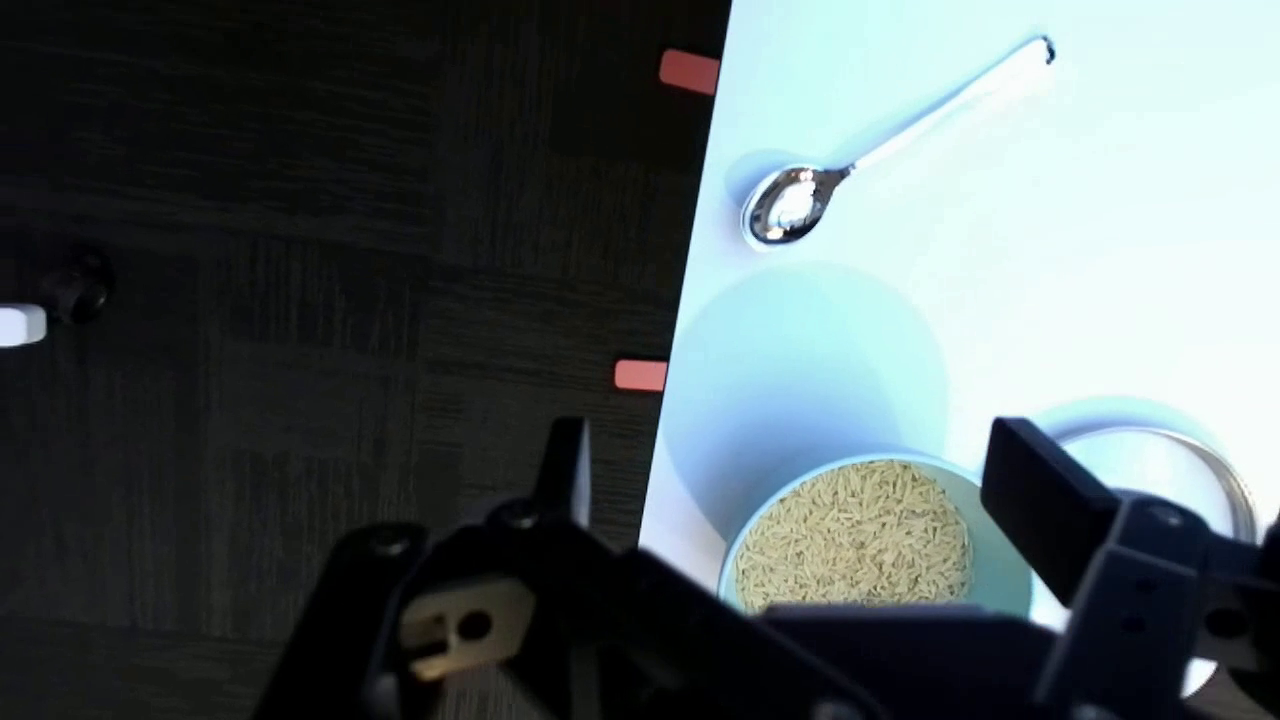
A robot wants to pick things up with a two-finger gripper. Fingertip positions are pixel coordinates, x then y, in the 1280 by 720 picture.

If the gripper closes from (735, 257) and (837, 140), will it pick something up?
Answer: Yes

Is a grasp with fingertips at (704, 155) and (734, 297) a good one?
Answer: No

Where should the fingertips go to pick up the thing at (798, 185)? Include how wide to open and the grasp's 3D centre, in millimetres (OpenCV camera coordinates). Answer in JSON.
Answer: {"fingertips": [[760, 149], [834, 229]], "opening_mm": 55, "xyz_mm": [76, -86, 366]}

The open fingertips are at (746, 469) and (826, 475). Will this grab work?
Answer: No

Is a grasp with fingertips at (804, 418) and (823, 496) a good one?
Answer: Yes

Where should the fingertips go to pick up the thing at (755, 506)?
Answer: [[822, 424], [830, 476]]

